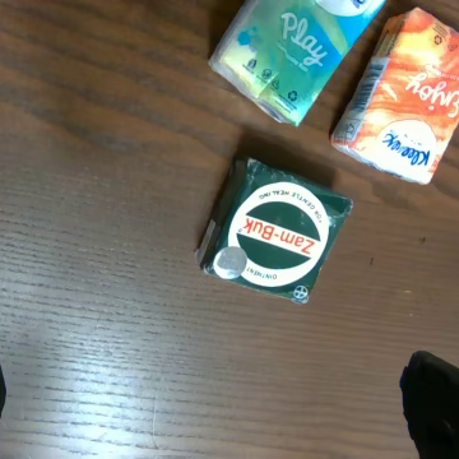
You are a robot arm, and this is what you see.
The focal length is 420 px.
<question>Which way, leftward or rightward in the camera's view, must the green pack @ (x=279, y=216) be slid to knock into the orange pack @ (x=427, y=68)?</question>
<answer>rightward</answer>
<question>Sliding the orange pack @ (x=427, y=68) toward the teal Play tissue pack @ (x=291, y=37)? Push it left or right, as the camera sees it?</question>
<answer>left</answer>
<question>Would a sideways shift to the camera's right take the gripper away from or toward the green pack @ (x=279, y=216)?</question>
<answer>toward</answer>
